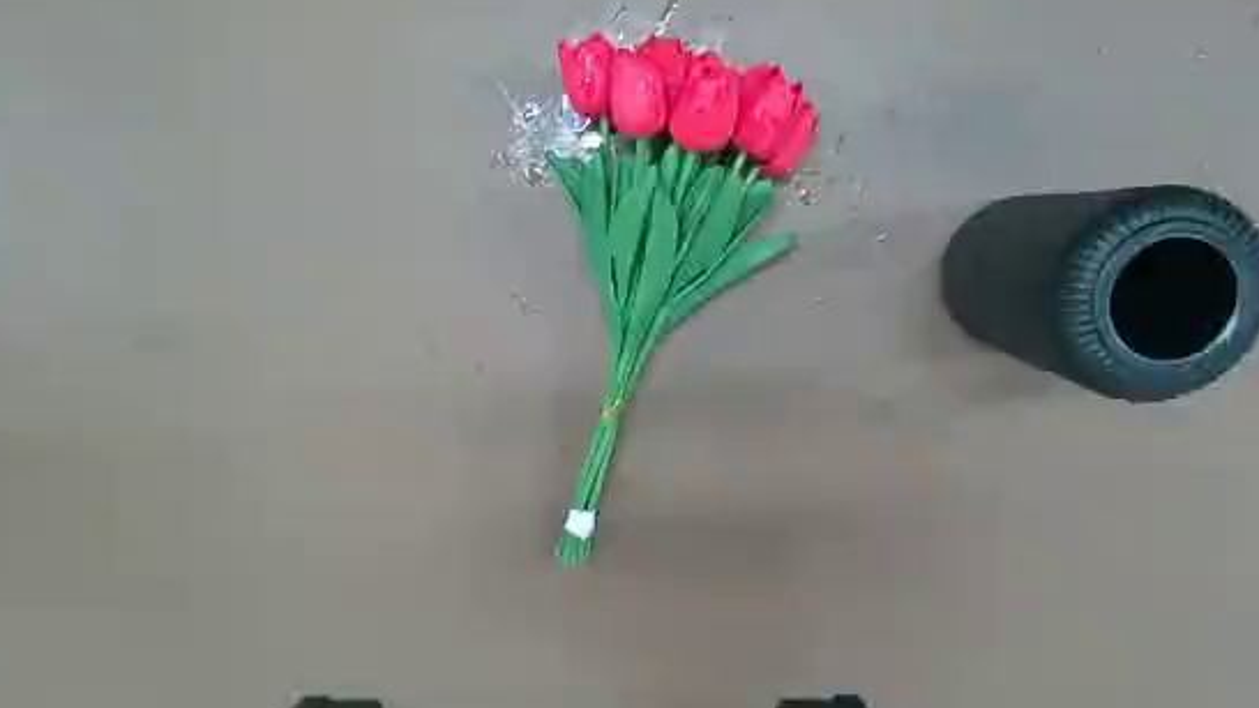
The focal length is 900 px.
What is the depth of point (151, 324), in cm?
60.6
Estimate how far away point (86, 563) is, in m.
0.650
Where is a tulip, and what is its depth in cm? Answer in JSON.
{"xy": [706, 114], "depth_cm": 50.7}
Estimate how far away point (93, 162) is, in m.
0.583
